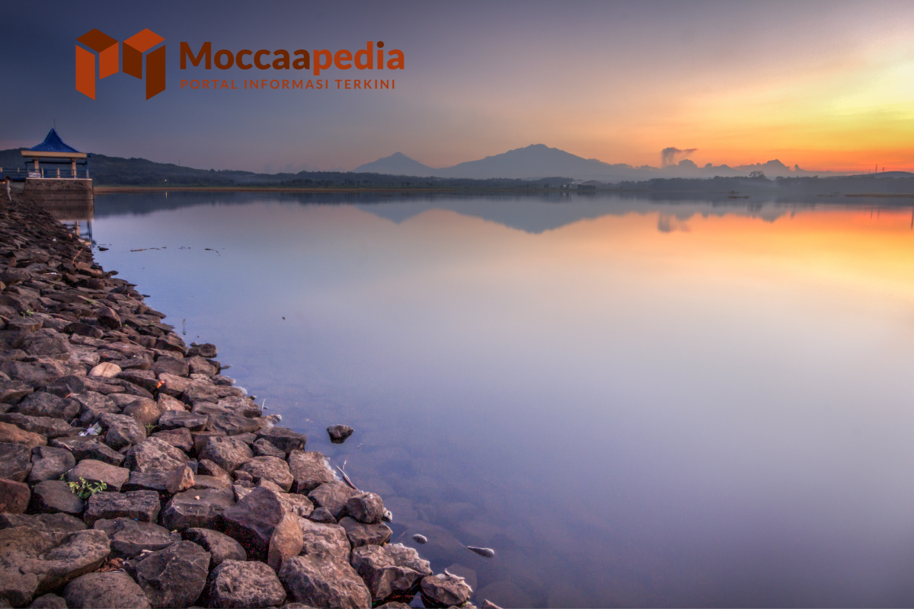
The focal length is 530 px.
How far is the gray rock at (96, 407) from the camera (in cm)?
374.0
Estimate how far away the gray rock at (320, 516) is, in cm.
303.3
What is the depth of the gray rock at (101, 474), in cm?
287.3
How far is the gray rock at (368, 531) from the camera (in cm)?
299.4
